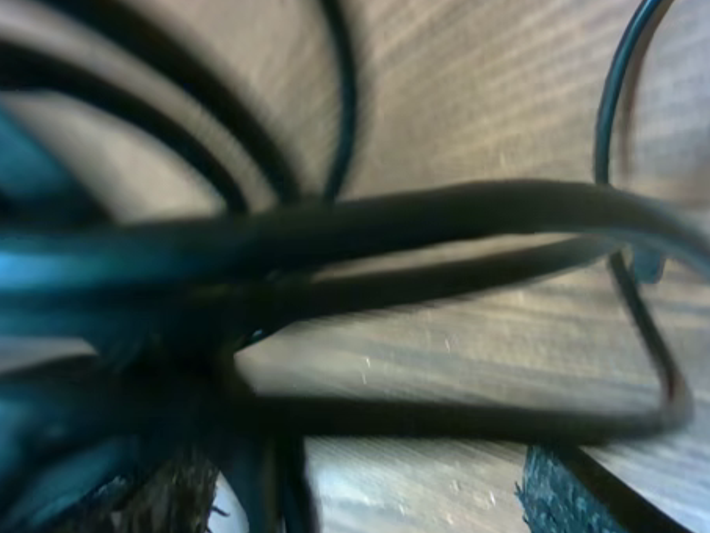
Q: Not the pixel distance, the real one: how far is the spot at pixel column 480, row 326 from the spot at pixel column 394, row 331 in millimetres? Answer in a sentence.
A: Measured in 3D, the distance from the spot at pixel column 480, row 326 to the spot at pixel column 394, row 331 is 58 mm.
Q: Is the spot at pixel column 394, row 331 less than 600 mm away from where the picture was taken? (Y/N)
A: Y
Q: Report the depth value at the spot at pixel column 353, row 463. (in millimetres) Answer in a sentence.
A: The photo places the spot at pixel column 353, row 463 at a depth of 305 mm.
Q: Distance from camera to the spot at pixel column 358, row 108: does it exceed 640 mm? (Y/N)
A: N
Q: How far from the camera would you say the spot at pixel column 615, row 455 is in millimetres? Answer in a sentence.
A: From the viewpoint of this photo, the spot at pixel column 615, row 455 is 174 mm away.
